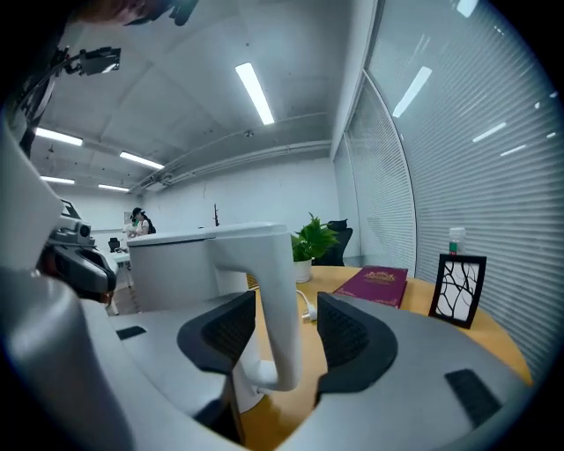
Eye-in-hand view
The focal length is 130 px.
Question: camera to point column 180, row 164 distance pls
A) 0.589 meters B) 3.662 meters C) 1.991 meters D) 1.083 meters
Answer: B

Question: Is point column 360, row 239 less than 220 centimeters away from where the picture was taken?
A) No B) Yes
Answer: B

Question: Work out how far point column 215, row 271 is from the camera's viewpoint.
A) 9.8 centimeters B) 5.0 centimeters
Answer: A

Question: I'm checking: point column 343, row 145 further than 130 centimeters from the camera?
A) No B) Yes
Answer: B

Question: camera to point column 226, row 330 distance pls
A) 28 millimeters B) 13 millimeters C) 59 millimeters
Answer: C

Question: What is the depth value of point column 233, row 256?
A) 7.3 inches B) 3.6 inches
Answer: B

